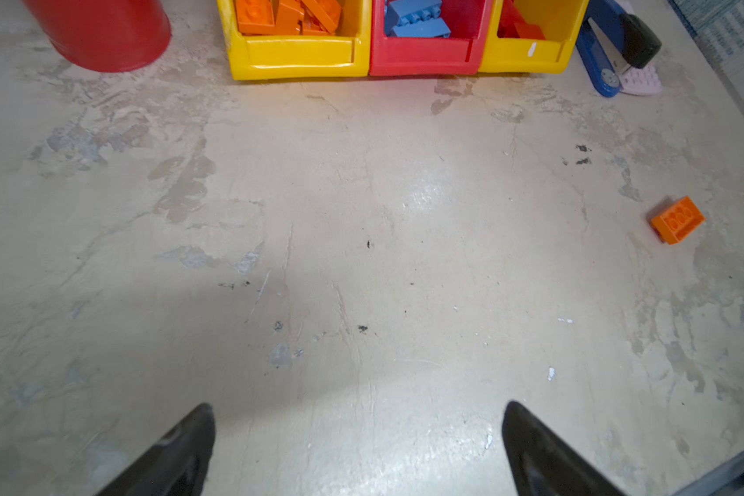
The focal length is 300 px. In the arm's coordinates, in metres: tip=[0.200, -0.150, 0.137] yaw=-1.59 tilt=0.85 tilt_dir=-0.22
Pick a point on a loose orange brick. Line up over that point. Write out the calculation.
Loose orange brick: at (678, 220)
Where the gripper would land: (316, 389)
Offset right in the picture ≈ 0.393 m
Offset up in the picture ≈ 0.155 m
Picture right, in the arm's axes = (cos(yaw), sin(yaw)) = (cos(-1.59), sin(-1.59)) = (-0.019, -1.000)
Picture up, in the arm's axes = (-sin(yaw), cos(yaw)) = (1.000, -0.019)
Move = offset right · picture right + offset up · picture up = 0.393 · (-0.019, -1.000) + 0.155 · (1.000, -0.019) = (0.148, -0.396) m
Target = tip + move = (0.200, -0.150) + (0.148, -0.396) = (0.348, -0.546) m
Distance to move = √(0.148² + (-0.396)²) = 0.423 m
Lined up before moving (within 0.02 m)? 0.423 ≥ 0.02, so no
